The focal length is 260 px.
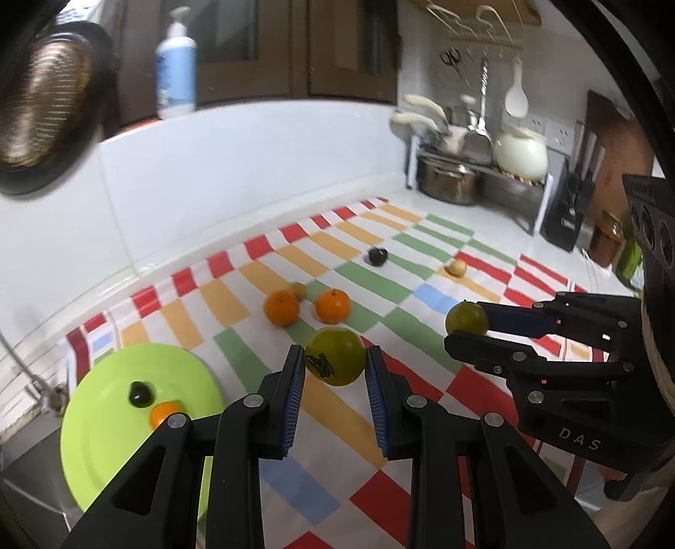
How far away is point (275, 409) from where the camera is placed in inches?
2.96

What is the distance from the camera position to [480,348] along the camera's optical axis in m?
0.12

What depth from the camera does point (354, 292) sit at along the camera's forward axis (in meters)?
0.34

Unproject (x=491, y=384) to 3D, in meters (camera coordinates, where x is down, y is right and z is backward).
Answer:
(0.101, 0.164, -0.221)

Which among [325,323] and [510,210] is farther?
[510,210]

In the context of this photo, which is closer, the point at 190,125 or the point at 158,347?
the point at 158,347

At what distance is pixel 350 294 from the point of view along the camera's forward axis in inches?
13.28

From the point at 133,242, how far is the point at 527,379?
1.436 feet

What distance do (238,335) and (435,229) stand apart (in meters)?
0.42

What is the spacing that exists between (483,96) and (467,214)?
0.35m

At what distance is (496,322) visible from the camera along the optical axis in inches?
5.72

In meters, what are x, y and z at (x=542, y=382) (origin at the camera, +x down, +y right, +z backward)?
(0.043, 0.095, -0.084)

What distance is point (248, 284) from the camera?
357 mm

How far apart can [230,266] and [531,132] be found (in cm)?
70.7

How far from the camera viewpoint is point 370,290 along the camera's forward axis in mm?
345

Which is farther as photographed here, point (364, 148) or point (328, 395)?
point (364, 148)

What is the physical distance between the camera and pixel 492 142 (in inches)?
20.09

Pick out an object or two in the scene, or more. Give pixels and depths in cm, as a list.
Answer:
- striped cloth [236,304]: 32.4 cm
